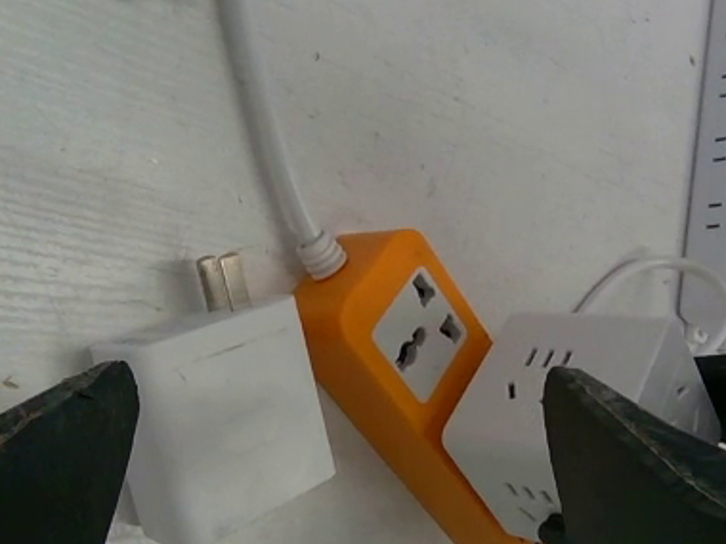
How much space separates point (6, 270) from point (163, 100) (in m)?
0.068

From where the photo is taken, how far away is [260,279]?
244 mm

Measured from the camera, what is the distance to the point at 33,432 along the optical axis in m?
0.106

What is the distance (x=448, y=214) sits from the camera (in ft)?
1.002

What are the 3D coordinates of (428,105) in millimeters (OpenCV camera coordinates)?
(26, -66, 300)

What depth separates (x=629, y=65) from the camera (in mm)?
408

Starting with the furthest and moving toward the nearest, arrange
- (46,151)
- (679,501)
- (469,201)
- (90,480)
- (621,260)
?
(621,260), (469,201), (46,151), (90,480), (679,501)

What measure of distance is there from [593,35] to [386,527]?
0.265 meters

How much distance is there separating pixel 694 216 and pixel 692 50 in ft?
0.339

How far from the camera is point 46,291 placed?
19.9cm

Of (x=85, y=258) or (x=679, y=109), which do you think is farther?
(x=679, y=109)

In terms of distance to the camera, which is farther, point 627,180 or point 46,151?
point 627,180

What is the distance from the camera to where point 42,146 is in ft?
0.658

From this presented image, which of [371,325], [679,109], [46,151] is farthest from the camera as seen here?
[679,109]

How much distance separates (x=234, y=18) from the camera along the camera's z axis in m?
0.241

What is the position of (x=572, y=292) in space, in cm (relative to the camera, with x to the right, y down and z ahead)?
(10.1, 1.0, 36.2)

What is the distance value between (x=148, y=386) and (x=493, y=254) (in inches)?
7.08

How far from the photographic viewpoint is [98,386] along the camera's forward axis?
13.3 centimetres

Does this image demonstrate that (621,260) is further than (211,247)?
Yes

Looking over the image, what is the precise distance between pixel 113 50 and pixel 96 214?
48 mm

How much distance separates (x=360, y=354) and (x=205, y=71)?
0.327ft

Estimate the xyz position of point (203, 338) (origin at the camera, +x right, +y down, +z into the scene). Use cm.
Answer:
(-4.1, 1.7, 19.4)

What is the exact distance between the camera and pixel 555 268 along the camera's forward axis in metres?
0.353
